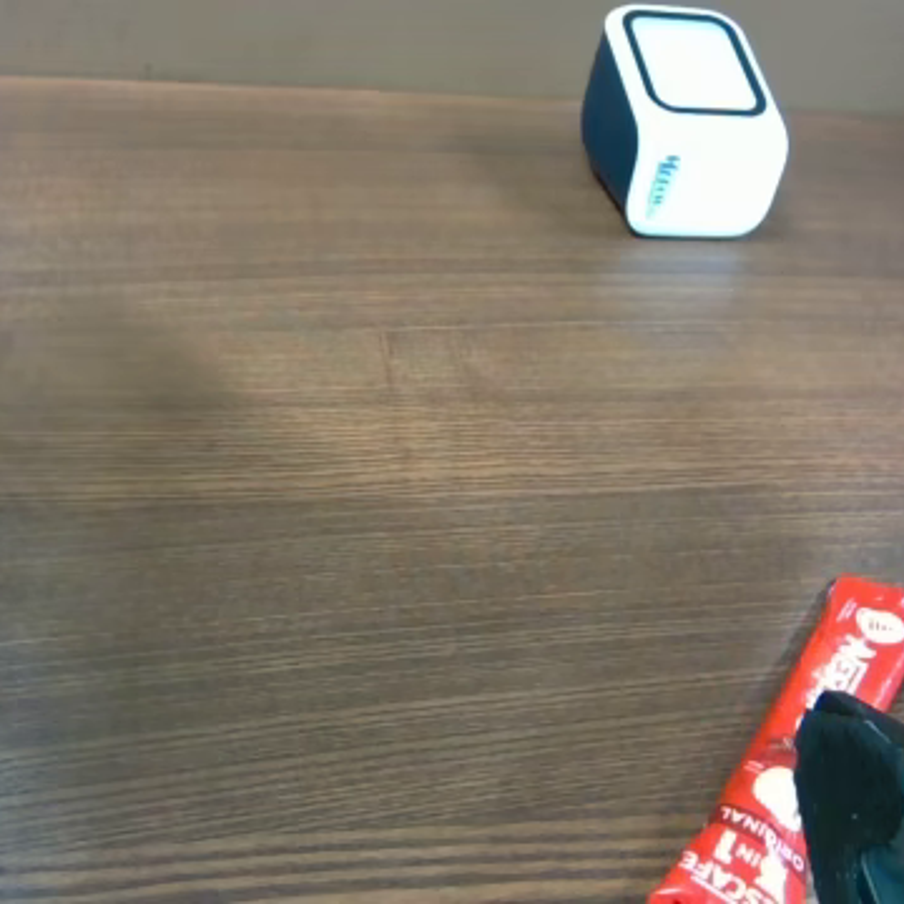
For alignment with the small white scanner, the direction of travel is right.
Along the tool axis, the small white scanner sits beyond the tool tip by 39.3 centimetres.
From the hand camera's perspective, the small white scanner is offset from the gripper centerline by 3.8 centimetres up.
